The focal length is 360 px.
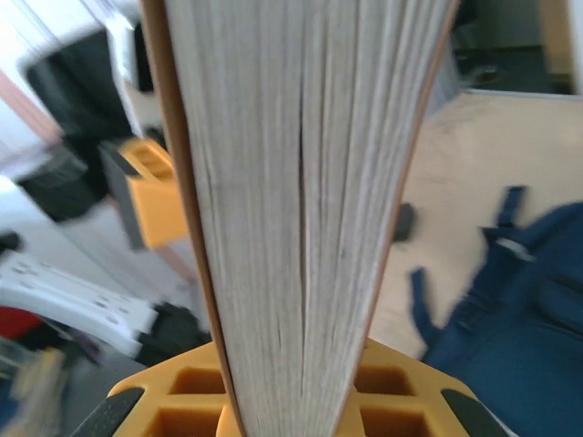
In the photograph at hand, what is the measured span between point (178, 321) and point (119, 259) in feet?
1.118

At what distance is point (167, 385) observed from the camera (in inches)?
2.50

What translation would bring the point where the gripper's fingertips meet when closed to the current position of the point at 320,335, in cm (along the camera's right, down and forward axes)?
(0.4, -1.6, -4.0)

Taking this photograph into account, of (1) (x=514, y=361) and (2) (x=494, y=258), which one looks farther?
(2) (x=494, y=258)

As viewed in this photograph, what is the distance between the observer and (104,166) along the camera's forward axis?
11.90 inches

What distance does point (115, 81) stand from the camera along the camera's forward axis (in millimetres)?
254

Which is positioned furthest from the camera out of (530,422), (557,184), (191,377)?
(557,184)

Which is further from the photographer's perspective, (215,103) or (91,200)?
(91,200)

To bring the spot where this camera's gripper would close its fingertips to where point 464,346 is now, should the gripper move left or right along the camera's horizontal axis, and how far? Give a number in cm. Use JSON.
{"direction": "right", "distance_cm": 17.3}

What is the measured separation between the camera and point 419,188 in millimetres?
650

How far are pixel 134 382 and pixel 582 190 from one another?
1.912 feet

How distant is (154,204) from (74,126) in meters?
0.169

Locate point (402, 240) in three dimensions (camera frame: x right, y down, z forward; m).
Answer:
(0.180, 0.039, 0.573)

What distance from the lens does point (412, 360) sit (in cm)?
7.2

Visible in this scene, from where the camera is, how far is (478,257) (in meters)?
0.476

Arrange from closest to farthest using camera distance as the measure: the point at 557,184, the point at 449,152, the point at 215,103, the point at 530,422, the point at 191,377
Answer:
the point at 215,103
the point at 191,377
the point at 530,422
the point at 557,184
the point at 449,152

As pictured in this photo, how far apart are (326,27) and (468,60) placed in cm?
341.1

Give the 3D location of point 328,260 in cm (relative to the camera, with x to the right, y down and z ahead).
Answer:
(0.6, 0.6, 5.1)

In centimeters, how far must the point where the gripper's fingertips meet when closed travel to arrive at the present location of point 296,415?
3.4

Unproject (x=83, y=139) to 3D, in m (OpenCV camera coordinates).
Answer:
(-0.165, -0.061, 0.285)

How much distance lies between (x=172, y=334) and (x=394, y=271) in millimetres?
329

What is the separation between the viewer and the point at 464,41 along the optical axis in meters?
2.799

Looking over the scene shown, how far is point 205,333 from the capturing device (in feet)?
1.715

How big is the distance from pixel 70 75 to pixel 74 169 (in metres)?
0.078

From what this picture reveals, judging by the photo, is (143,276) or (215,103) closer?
(215,103)

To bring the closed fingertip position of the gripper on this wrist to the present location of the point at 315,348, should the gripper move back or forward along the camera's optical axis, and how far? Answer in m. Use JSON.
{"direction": "back", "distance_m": 0.039}

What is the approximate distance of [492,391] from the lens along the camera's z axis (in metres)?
0.300
